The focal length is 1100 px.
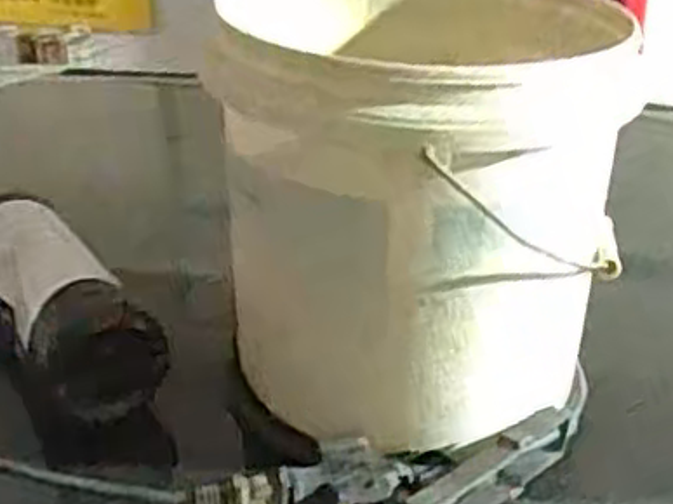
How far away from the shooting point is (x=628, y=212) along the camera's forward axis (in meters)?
1.75

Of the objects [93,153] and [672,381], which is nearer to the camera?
[93,153]

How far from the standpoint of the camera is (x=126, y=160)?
163.4cm

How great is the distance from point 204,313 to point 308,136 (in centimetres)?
25.4

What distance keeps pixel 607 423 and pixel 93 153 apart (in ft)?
3.35

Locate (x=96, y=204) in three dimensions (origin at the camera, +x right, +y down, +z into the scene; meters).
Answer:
(-0.359, -0.073, 1.678)

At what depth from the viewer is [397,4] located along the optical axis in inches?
31.43

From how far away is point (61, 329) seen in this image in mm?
720

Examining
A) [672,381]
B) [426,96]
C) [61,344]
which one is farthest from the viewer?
[672,381]

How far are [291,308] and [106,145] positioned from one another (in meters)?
0.93

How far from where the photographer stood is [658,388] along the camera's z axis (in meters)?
1.93

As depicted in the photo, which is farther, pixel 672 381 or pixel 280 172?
pixel 672 381

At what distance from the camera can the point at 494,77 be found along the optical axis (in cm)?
56.0

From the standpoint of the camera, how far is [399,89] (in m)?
0.55

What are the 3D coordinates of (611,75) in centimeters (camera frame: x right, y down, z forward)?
(15.5, -9.9, 60.4)

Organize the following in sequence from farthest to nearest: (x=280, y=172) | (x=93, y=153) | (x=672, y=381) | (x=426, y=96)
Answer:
(x=672, y=381) > (x=93, y=153) > (x=280, y=172) > (x=426, y=96)

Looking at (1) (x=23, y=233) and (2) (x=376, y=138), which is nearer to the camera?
(2) (x=376, y=138)

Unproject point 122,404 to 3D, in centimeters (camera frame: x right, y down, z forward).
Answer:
(-13.4, 9.5, 71.1)

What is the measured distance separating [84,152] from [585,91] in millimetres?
1180

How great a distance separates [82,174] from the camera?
65.78 inches

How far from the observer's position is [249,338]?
2.566ft

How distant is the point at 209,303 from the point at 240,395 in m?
0.07

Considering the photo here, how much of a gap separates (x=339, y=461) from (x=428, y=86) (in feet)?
0.74
